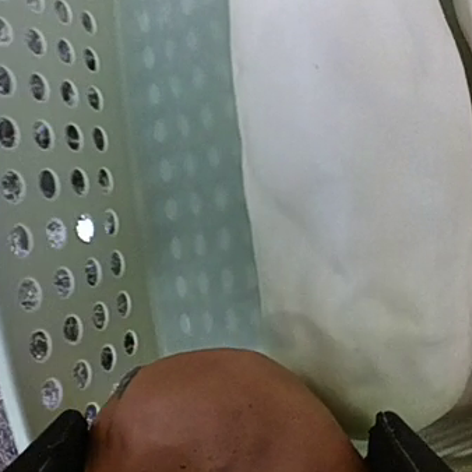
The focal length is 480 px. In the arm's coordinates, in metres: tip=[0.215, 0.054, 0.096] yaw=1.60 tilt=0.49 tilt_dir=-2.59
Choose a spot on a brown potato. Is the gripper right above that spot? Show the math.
Brown potato: pixel (211, 440)
Going straight down, the gripper lands at: (230, 439)
Gap right in the image ≈ 0.001 m
Gap up in the image ≈ 0.010 m
Image right, in the arm's axes = (cos(yaw), sin(yaw)) = (cos(1.60), sin(1.60)) = (-0.029, 1.000)
Image up, in the arm's axes = (-sin(yaw), cos(yaw)) = (-1.000, -0.029)
Move = gap right · image right + gap up · image up = 0.001 · (-0.029, 1.000) + 0.010 · (-1.000, -0.029) = (-0.010, 0.001) m
Goal = tip + move = (0.215, 0.054) + (-0.010, 0.001) = (0.205, 0.055) m
Distance to move = √((-0.010)² + 0.001²) = 0.010 m
Lined up (within 0.02 m)? 0.010 < 0.02, so yes
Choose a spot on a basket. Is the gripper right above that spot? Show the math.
Basket: pixel (99, 152)
Going straight down, the gripper lands at: (230, 439)
Gap right in the image ≈ -0.063 m
Gap up in the image ≈ 0.066 m
Image right, in the arm's axes = (cos(yaw), sin(yaw)) = (cos(1.60), sin(1.60)) = (-0.029, 1.000)
Image up, in the arm's axes = (-sin(yaw), cos(yaw)) = (-1.000, -0.029)
Move = gap right · image right + gap up · image up = -0.063 · (-0.029, 1.000) + 0.066 · (-1.000, -0.029) = (-0.064, -0.065) m
Goal = tip + move = (0.215, 0.054) + (-0.064, -0.065) = (0.151, -0.011) m
Distance to move = √((-0.064)² + (-0.065)²) = 0.091 m
Lined up (within 0.02 m)? 0.091 ≥ 0.02, so no
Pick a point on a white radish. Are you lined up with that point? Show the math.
White radish: pixel (360, 147)
Going straight down, the gripper lands at: (230, 439)
Gap right in the image ≈ 0.025 m
Gap up in the image ≈ 0.062 m
Image right, in the arm's axes = (cos(yaw), sin(yaw)) = (cos(1.60), sin(1.60)) = (-0.029, 1.000)
Image up, in the arm's axes = (-sin(yaw), cos(yaw)) = (-1.000, -0.029)
Move = gap right · image right + gap up · image up = 0.025 · (-0.029, 1.000) + 0.062 · (-1.000, -0.029) = (-0.063, 0.023) m
Goal = tip + move = (0.215, 0.054) + (-0.063, 0.023) = (0.152, 0.077) m
Distance to move = √((-0.063)² + 0.023²) = 0.067 m
Lined up (within 0.02 m)? 0.067 ≥ 0.02, so no
